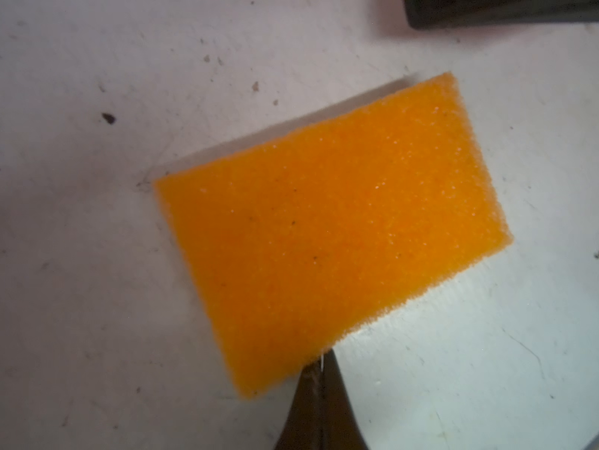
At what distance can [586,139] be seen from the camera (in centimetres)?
12.7

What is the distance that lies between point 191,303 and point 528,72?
19.3 centimetres

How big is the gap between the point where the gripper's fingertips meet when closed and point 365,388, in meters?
0.029

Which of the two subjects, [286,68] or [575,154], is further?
[575,154]

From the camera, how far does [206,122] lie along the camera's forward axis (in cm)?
9.9

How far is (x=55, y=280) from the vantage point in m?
0.091

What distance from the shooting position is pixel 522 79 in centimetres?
12.2

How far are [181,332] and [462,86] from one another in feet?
0.524

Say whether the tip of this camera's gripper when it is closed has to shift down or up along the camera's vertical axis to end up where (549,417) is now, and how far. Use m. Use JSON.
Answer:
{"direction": "down", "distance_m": 0.042}

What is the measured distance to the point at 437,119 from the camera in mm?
94

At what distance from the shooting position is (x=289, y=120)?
104mm

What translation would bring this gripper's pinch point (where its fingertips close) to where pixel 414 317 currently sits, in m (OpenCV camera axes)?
(0.045, -0.011, 0.015)

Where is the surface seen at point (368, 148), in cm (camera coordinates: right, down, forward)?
(2.6, -2.6, 9.1)

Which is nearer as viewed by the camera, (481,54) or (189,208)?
(189,208)

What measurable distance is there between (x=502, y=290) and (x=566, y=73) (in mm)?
120

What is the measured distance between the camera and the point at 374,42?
0.360ft

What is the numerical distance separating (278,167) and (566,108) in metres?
0.164

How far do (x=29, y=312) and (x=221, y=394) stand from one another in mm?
68

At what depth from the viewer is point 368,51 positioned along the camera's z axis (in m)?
0.109

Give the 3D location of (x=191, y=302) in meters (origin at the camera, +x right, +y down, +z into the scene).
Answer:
(-0.040, 0.027, 0.097)

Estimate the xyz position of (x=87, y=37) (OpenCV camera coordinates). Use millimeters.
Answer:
(-75, -62, 95)

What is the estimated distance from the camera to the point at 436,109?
9.5cm

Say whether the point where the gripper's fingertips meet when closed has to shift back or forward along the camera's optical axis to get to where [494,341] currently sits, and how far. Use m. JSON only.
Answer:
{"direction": "forward", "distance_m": 0.021}

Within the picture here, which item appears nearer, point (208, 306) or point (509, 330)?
point (208, 306)

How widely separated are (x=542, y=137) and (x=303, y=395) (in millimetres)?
164
